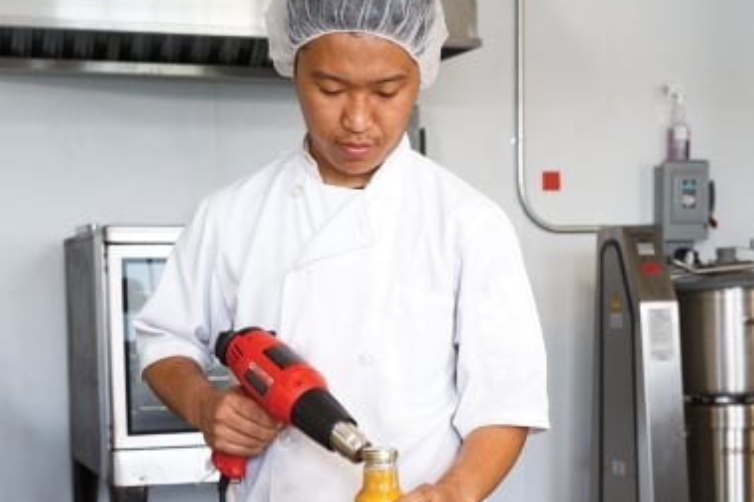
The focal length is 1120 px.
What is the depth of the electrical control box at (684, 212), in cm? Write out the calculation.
Opposite edges: (683, 159), (683, 251)
True size ≈ 32.7 cm
Size in the image = 251 - 159 = 92 px
Distance from the camera = focal length × true size / size in the image = 1120 × 32.7 / 92 = 398.1 cm
